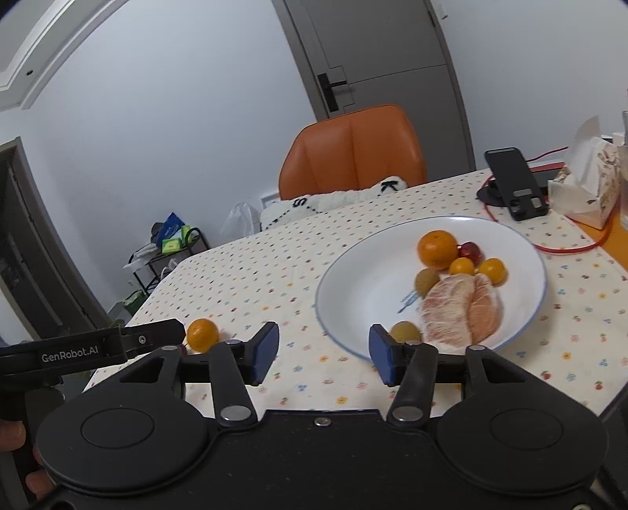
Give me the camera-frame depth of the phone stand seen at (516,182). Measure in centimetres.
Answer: 33 cm
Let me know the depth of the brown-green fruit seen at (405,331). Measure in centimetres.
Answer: 21 cm
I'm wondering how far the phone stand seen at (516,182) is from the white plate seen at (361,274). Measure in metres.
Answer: 0.26 m
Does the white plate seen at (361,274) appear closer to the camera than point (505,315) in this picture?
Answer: no
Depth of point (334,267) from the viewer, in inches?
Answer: 12 in
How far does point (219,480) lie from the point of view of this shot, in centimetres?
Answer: 4 cm
